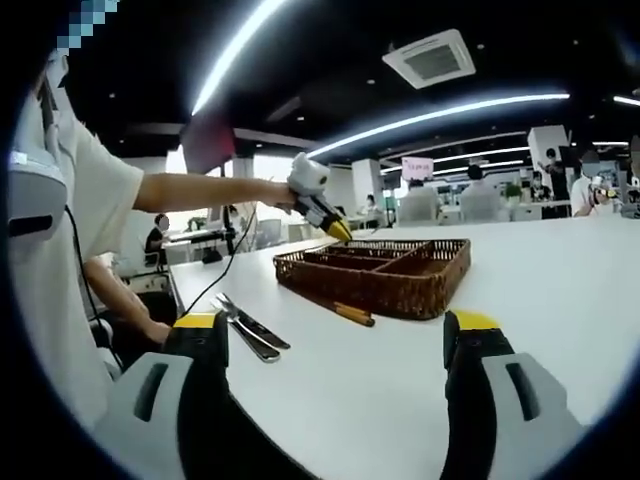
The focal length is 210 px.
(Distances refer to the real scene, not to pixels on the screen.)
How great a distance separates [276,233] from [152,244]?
2176 mm

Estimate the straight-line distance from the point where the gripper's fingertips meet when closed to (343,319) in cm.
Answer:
13.6

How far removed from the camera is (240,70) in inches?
73.10

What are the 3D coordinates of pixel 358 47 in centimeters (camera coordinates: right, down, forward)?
(28.6, -184.2, 165.1)

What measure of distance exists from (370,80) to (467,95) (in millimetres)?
1478

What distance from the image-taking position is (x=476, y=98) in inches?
86.20

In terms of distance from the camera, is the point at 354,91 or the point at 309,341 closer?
the point at 309,341

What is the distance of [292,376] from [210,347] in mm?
111

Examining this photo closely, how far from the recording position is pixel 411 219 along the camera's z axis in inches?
86.01

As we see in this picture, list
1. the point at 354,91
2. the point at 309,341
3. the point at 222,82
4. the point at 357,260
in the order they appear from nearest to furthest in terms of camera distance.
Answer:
the point at 309,341 → the point at 357,260 → the point at 222,82 → the point at 354,91

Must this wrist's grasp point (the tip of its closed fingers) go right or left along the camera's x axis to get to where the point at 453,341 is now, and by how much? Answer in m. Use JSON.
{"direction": "right", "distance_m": 0.046}

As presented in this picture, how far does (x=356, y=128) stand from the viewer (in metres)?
3.698

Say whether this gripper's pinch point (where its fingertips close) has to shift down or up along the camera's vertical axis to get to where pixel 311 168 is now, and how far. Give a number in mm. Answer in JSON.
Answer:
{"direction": "up", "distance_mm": 163}

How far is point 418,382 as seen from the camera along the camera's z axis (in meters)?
0.117

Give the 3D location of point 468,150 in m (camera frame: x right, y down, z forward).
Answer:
(3.176, -1.670, 3.962)

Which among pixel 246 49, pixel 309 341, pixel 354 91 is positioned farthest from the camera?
pixel 354 91

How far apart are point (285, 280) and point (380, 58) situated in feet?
8.193

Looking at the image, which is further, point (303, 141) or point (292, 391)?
point (303, 141)

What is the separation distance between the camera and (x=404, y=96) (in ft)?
8.334

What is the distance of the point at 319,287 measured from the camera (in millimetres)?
326

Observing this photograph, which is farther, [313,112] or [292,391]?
[313,112]

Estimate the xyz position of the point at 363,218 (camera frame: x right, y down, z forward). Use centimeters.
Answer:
(57.8, -7.3, 379.0)

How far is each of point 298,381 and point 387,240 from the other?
16.84 inches

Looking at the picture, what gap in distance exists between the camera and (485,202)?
5.810 ft

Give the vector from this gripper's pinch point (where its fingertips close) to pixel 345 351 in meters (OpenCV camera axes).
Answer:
(0.002, 0.070, 0.050)

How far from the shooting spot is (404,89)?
2366 mm

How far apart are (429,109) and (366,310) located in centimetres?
355.0
